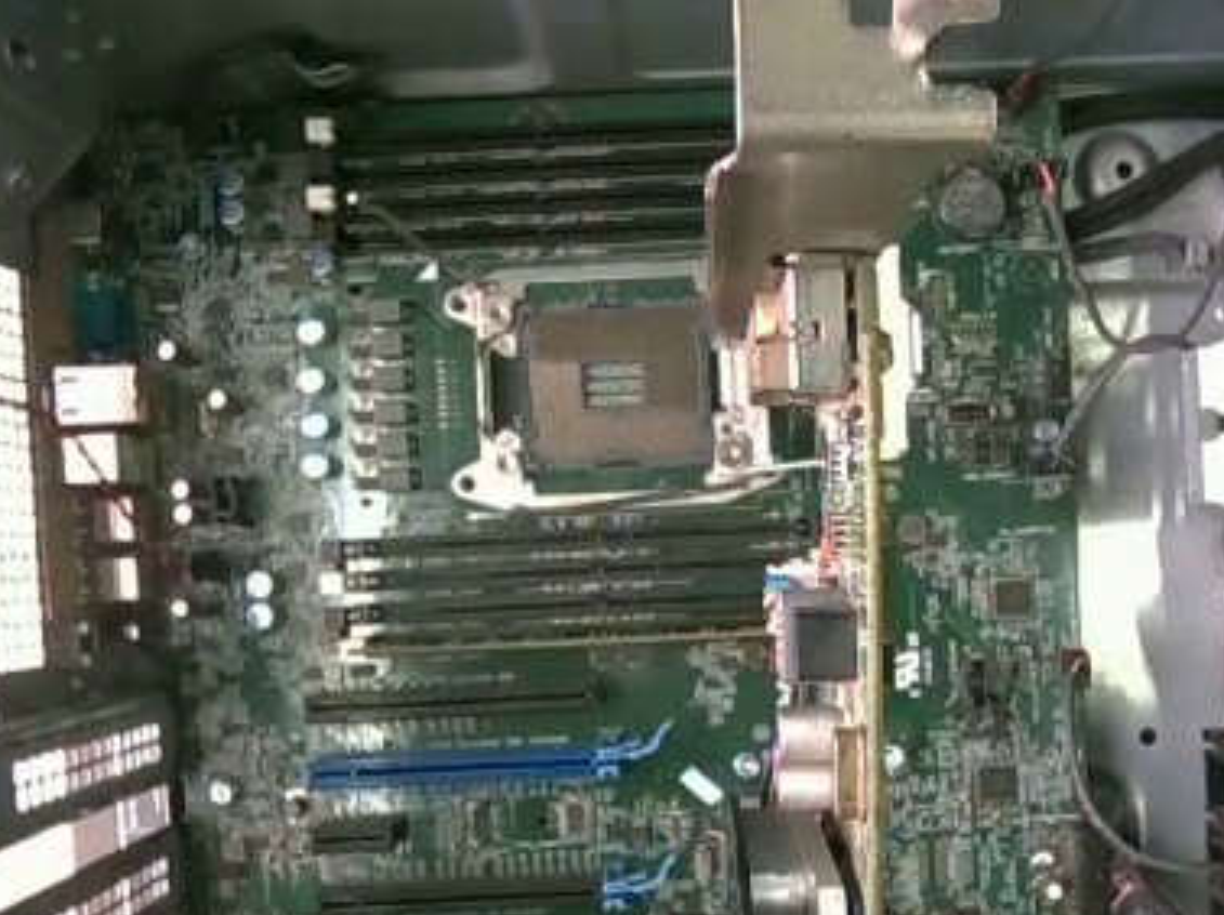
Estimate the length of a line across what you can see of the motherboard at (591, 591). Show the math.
Real size ~ 28.9 cm
Opposite edges: (152, 631), (1073, 549)
Size in pixels = sqrt((1073 - 152)**2 + (631 - 549)**2) = 925 px
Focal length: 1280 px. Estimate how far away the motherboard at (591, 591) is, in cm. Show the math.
Distance = focal length * real size / size in pixels = 1280 * 28.9 / 925 = 40.0 cm
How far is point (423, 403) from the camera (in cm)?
39.6
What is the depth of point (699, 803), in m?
0.401
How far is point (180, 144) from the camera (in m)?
0.394
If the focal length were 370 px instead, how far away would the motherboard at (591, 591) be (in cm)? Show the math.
Distance = focal length * real size / size in pixels = 370 * 28.9 / 925 = 11.6 cm
